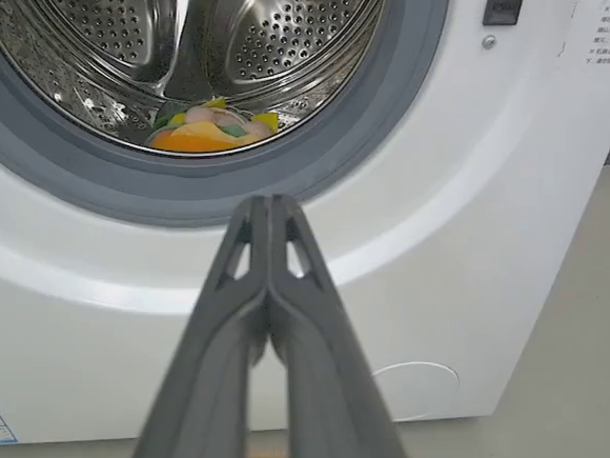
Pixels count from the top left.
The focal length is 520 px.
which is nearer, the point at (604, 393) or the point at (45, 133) The point at (45, 133).
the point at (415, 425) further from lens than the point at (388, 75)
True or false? True.
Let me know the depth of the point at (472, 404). Approx. 0.593 meters.
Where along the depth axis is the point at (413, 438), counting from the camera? Approx. 0.614 meters.
